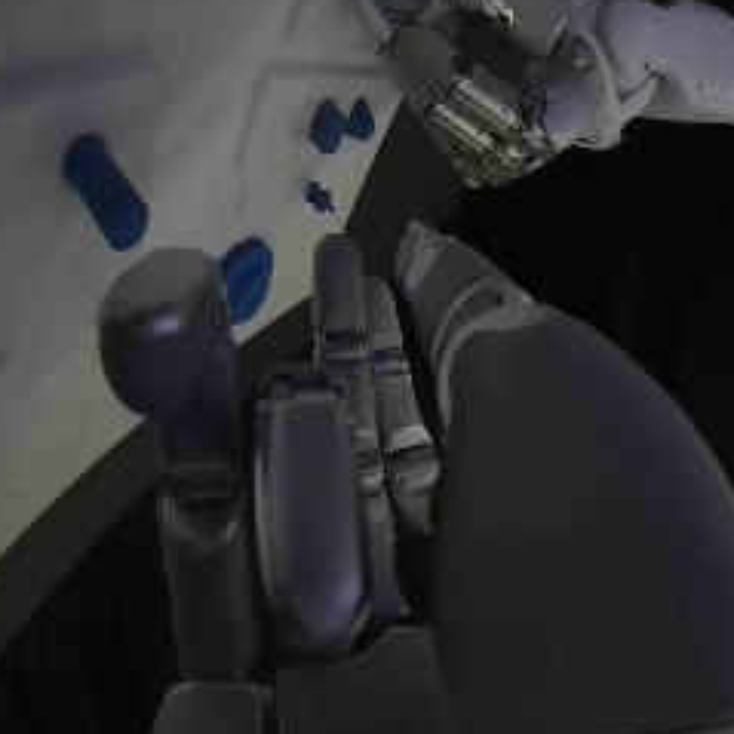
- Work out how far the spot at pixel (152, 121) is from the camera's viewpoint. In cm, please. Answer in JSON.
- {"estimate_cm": 16.1}
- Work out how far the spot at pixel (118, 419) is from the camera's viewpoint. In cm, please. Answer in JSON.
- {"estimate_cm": 27.6}
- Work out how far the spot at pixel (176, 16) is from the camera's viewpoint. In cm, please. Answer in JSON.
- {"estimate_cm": 14.0}
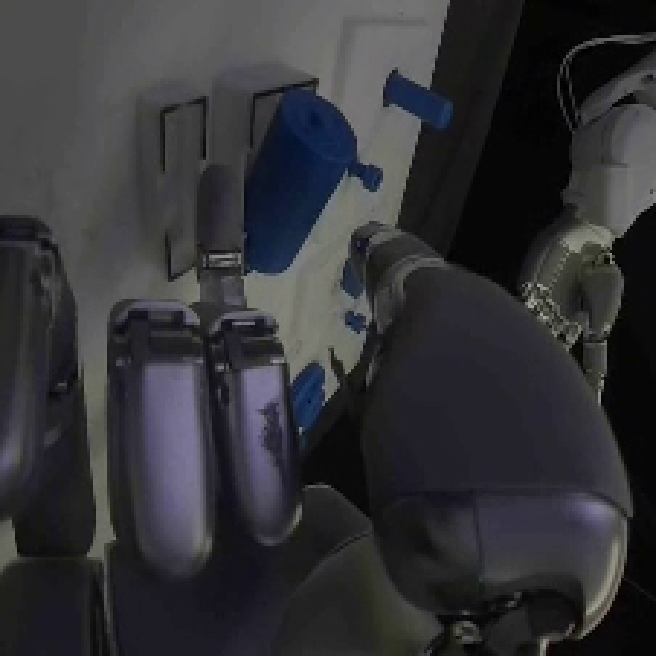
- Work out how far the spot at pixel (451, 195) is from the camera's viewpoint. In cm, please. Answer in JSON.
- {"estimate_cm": 59.5}
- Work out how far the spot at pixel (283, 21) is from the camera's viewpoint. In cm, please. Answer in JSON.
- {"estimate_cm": 14.2}
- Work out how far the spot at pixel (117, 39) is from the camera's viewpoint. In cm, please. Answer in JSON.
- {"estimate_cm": 9.1}
